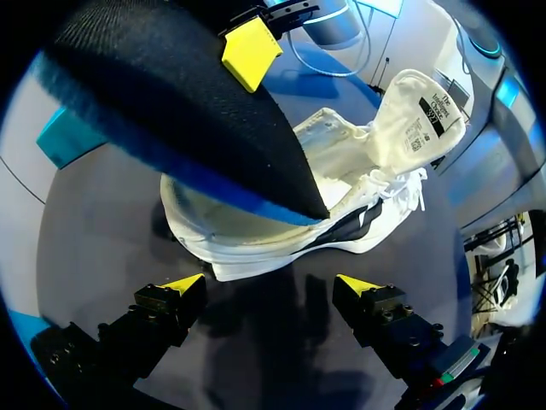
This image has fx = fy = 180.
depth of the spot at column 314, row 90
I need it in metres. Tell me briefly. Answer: Somewhere near 0.337 meters.
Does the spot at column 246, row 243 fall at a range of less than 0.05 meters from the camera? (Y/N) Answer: N
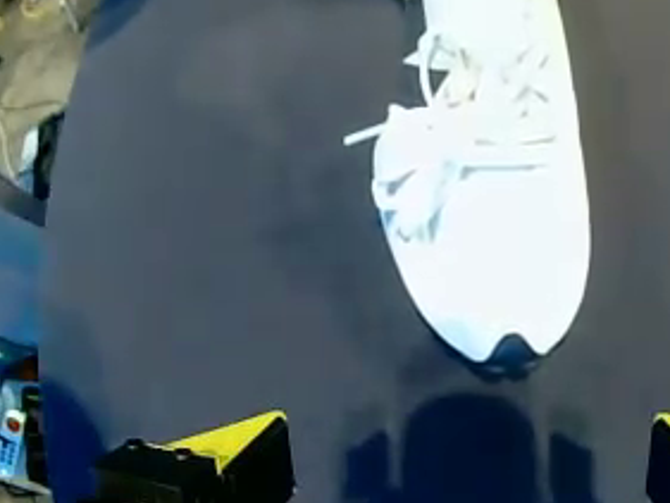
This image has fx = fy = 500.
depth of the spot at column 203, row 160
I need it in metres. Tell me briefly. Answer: Somewhere near 0.326 meters.
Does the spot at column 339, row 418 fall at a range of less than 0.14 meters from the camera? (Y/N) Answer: N
